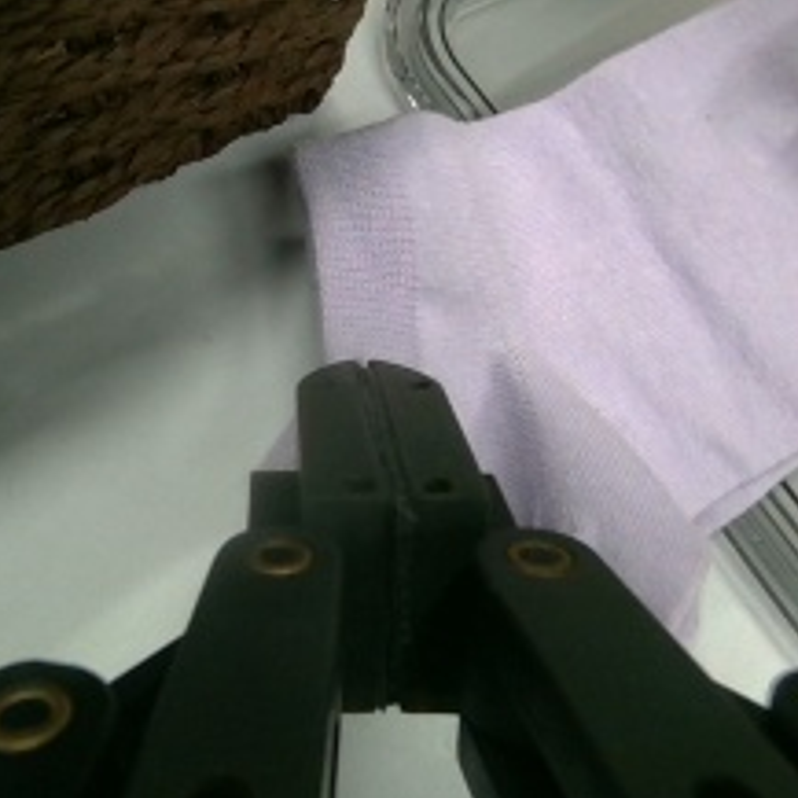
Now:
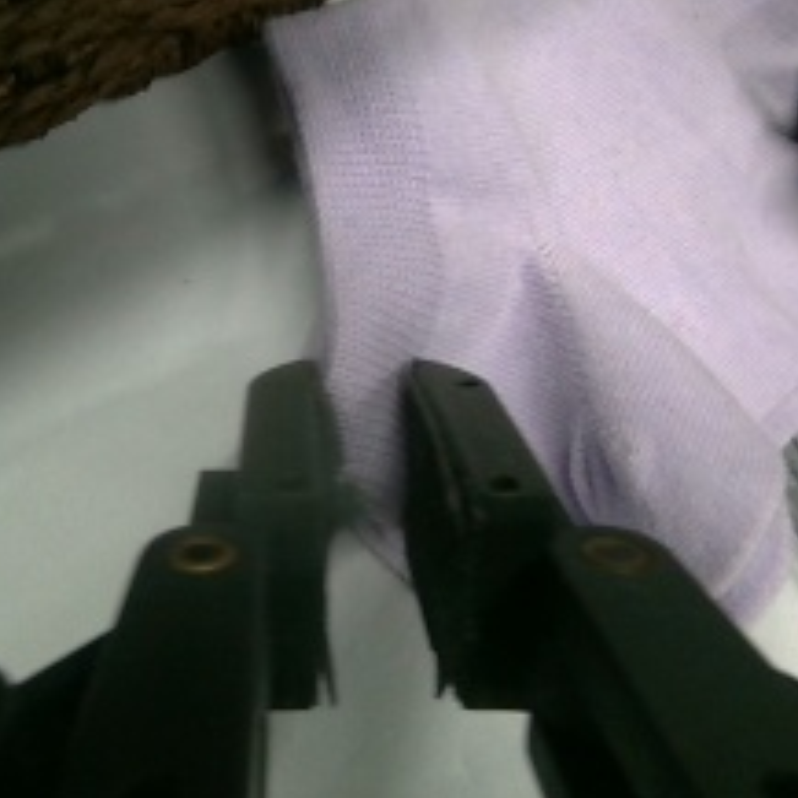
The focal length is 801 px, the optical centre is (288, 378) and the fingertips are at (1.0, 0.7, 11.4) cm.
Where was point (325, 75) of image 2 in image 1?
[337, 192]
